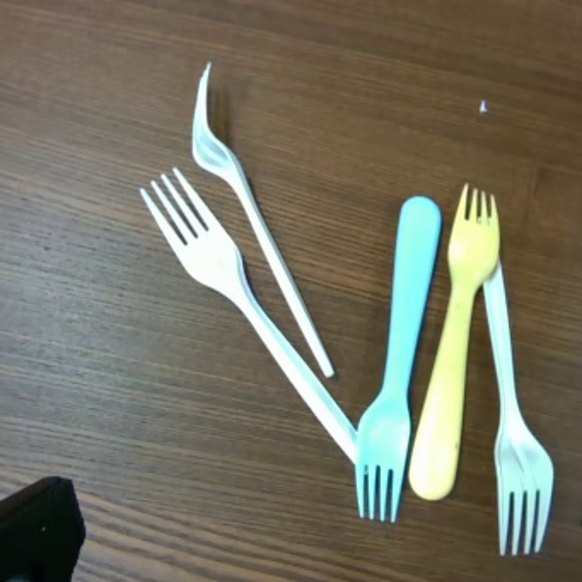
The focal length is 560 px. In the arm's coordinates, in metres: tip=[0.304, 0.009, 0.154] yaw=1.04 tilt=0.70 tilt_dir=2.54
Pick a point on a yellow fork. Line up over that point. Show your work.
Yellow fork: at (475, 231)
Spot straight below the gripper: (322, 466)
Gap right in the picture: about 0.076 m
Gap up in the picture: about 0.115 m
Picture right, in the arm's axes = (cos(yaw), sin(yaw)) = (cos(1.04), sin(1.04)) = (0.506, 0.862)
Picture up, in the arm's axes = (-sin(yaw), cos(yaw)) = (-0.862, 0.506)
Move = gap right * picture right + gap up * picture up = 0.076 * (0.506, 0.862) + 0.115 * (-0.862, 0.506) = (-0.061, 0.124) m
New position = tip + move = (0.304, 0.009) + (-0.061, 0.124) = (0.243, 0.133) m
Length of the move = sqrt((-0.061)^2 + 0.124^2) = 0.138 m
Lined up before the move (within 0.02 m)? 0.138 >= 0.02, so no
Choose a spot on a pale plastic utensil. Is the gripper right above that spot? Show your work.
Pale plastic utensil: at (384, 424)
Spot straight below the gripper: (322, 466)
Gap right in the picture: about 0.029 m
Gap up in the picture: about 0.019 m
Picture right, in the arm's axes = (cos(yaw), sin(yaw)) = (cos(1.04), sin(1.04)) = (0.506, 0.862)
Picture up, in the arm's axes = (-sin(yaw), cos(yaw)) = (-0.862, 0.506)
Move = gap right * picture right + gap up * picture up = 0.029 * (0.506, 0.862) + 0.019 * (-0.862, 0.506) = (-0.002, 0.035) m
New position = tip + move = (0.304, 0.009) + (-0.002, 0.035) = (0.302, 0.044) m
Length of the move = sqrt((-0.002)^2 + 0.035^2) = 0.035 m
Lined up (within 0.02 m)? 0.035 >= 0.02, so no
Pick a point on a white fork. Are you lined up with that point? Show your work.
White fork: at (524, 466)
Spot straight below the gripper: (322, 466)
Gap right in the picture: about 0.096 m
Gap up in the picture: about -0.001 m
Picture right, in the arm's axes = (cos(yaw), sin(yaw)) = (cos(1.04), sin(1.04)) = (0.506, 0.862)
Picture up, in the arm's axes = (-sin(yaw), cos(yaw)) = (-0.862, 0.506)
Move = gap right * picture right + gap up * picture up = 0.096 * (0.506, 0.862) + (-0.001) * (-0.862, 0.506) = (0.049, 0.082) m
New position = tip + move = (0.304, 0.009) + (0.049, 0.082) = (0.353, 0.091) m
Length of the move = sqrt(0.049^2 + 0.082^2) = 0.096 m
Lined up (within 0.02 m)? 0.096 >= 0.02, so no
